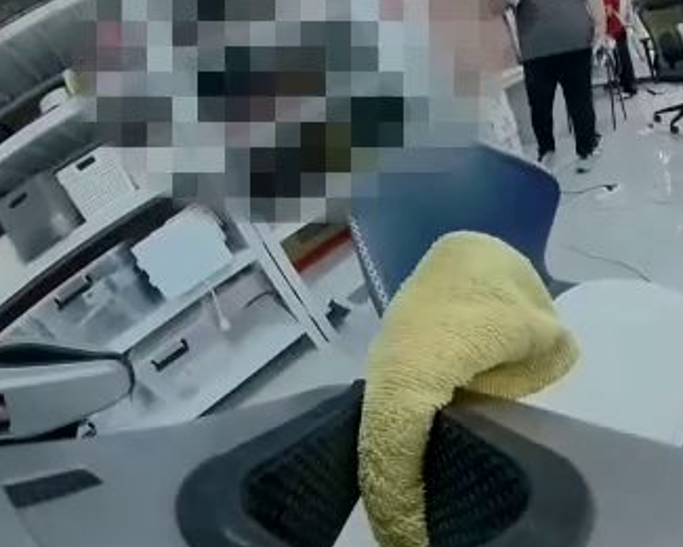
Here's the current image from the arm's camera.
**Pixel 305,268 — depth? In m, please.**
Roughly 1.91 metres

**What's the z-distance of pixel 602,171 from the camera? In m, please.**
Roughly 1.61 metres

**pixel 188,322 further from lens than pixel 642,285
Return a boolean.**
True

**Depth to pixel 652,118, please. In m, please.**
Roughly 1.77 metres

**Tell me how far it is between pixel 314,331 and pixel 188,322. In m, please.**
Roughly 0.58 metres

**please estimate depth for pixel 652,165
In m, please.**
Roughly 1.36 metres

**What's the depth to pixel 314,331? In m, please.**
Roughly 1.57 metres

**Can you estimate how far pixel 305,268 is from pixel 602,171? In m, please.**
Roughly 2.05 metres

